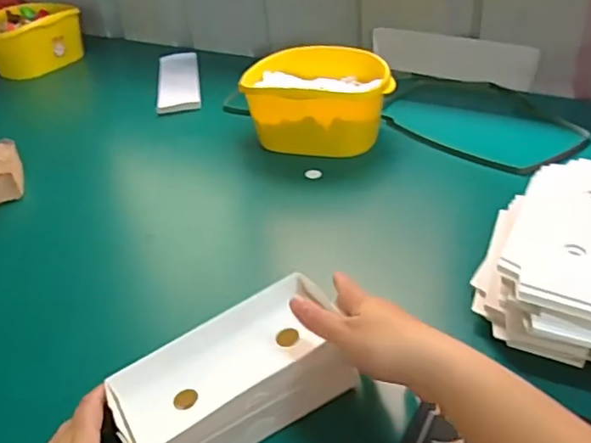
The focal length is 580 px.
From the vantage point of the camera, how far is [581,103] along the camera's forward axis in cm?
92.0

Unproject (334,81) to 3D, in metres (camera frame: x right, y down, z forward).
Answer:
(0.061, -0.215, 0.888)

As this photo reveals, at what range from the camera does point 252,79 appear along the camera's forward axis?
0.90 metres

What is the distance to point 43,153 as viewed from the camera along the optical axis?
4.349 ft

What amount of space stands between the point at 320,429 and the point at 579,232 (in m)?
0.30

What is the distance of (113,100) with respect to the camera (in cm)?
141.9

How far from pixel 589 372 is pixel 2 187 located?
75.3 centimetres

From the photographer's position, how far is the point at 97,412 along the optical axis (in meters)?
0.43

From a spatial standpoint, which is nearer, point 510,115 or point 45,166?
point 510,115

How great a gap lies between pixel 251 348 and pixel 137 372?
0.307 ft

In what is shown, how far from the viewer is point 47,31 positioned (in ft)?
4.01

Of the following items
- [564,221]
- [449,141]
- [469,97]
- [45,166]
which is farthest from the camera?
[45,166]

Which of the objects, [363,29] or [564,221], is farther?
[363,29]

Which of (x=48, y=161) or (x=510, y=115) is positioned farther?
(x=48, y=161)

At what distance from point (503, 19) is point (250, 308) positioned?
2.228 ft

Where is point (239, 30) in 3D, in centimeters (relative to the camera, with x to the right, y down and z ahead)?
(-11.6, -39.7, 120.5)

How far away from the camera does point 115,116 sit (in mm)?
1392

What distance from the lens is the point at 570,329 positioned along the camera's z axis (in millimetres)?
472

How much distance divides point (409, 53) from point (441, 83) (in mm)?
78

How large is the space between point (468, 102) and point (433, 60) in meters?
0.11

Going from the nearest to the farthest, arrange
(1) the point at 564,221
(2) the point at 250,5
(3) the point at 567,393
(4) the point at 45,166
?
1. (3) the point at 567,393
2. (1) the point at 564,221
3. (2) the point at 250,5
4. (4) the point at 45,166

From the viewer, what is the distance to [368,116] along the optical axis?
0.82m

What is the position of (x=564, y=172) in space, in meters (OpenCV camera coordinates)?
(0.286, -0.052, 0.615)
